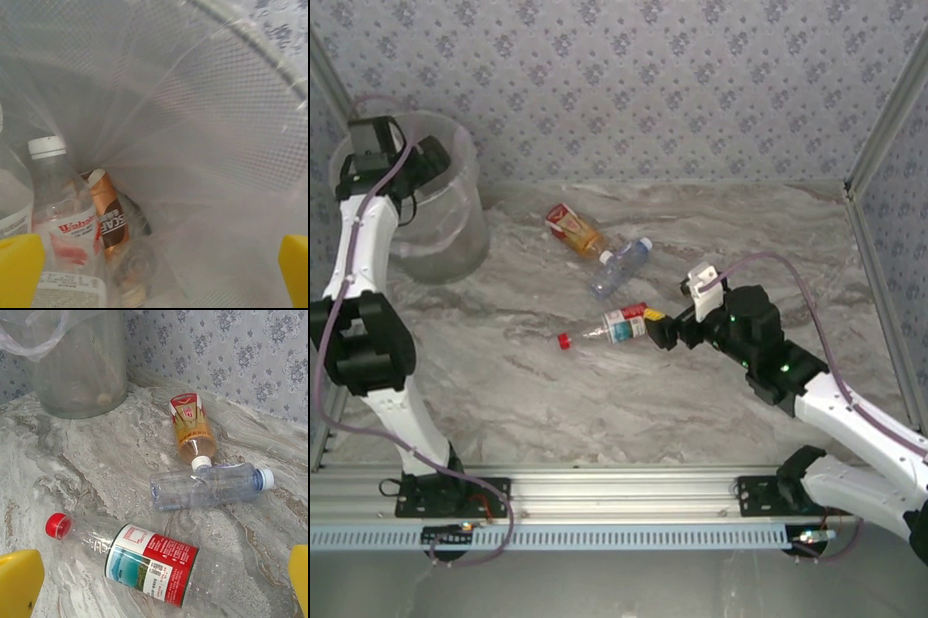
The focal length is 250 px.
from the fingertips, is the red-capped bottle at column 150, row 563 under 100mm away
no
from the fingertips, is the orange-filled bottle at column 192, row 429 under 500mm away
yes
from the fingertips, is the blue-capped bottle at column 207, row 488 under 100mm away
no
